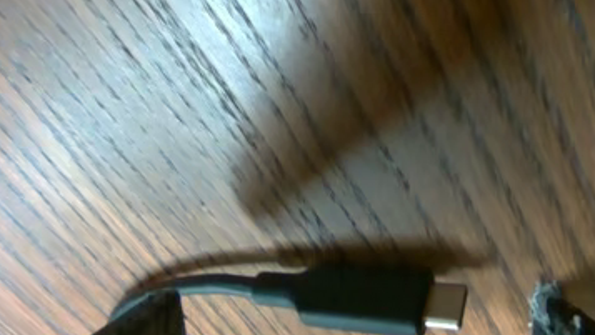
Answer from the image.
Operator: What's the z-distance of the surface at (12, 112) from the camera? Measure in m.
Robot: Around 0.111 metres.
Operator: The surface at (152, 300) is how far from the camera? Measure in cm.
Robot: I'd estimate 8.9 centimetres.
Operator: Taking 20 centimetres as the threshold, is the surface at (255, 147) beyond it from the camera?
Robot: no
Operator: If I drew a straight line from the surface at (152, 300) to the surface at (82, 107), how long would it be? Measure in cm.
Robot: I'd say 3.8 centimetres.
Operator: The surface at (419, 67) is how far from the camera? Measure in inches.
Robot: Close to 2.8 inches.
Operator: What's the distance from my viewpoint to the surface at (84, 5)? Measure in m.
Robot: Depth: 0.086 metres.
